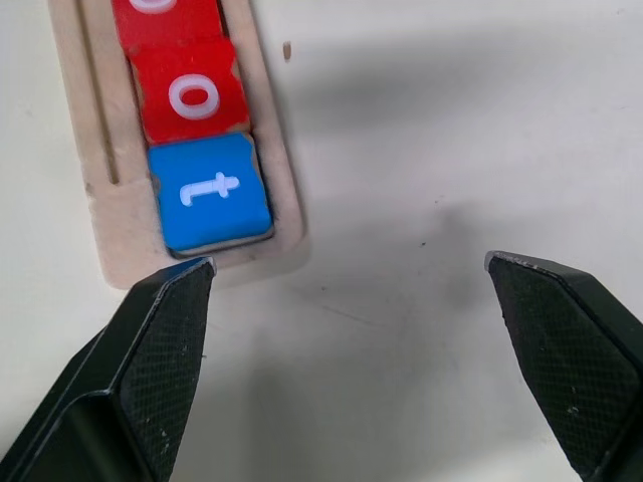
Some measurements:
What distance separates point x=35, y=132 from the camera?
roughly 0.126 metres
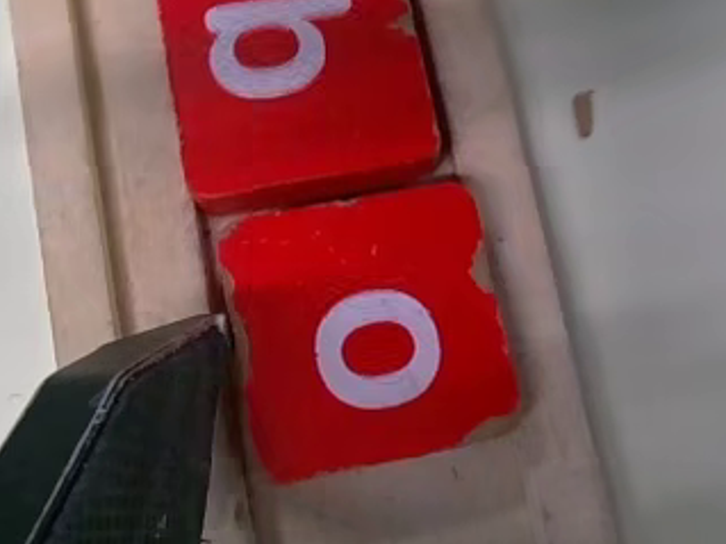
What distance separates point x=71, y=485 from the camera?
roughly 0.067 metres
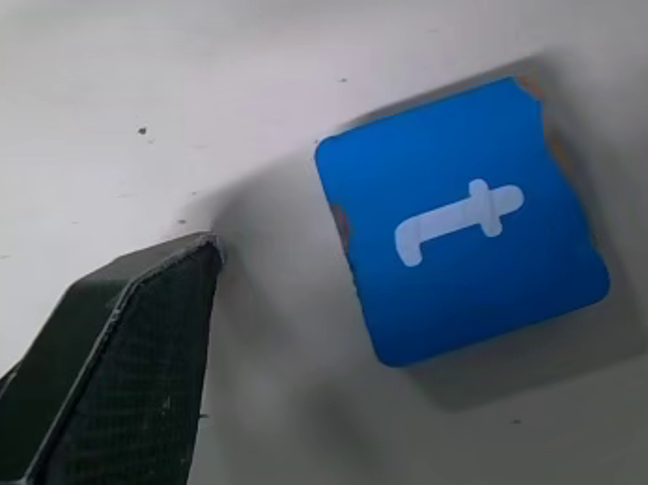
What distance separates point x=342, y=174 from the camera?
roughly 0.096 metres
